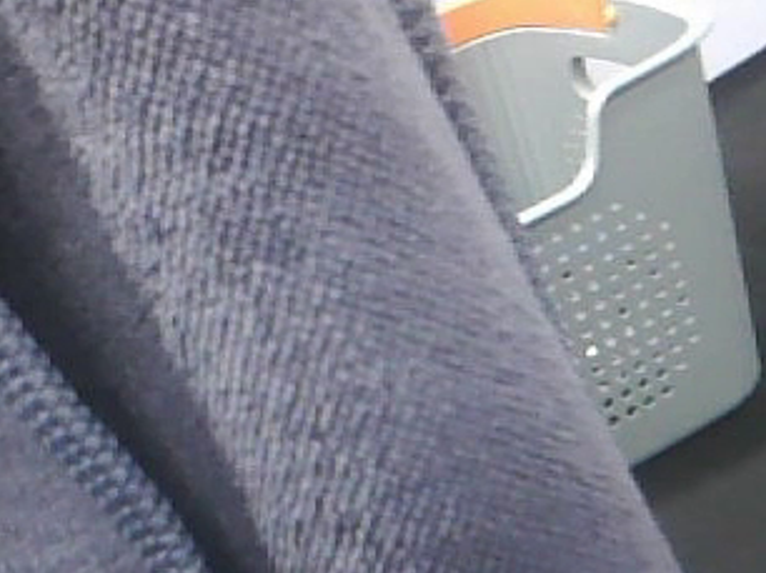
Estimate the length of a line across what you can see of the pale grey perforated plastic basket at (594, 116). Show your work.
Real size ≈ 22.1 cm
Edges: (573, 29), (719, 413)
Size in pixels = √((719 - 573)² + (413 - 29)²) = 411 px
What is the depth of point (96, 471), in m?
0.13
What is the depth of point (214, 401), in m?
0.12
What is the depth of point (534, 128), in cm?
74.2
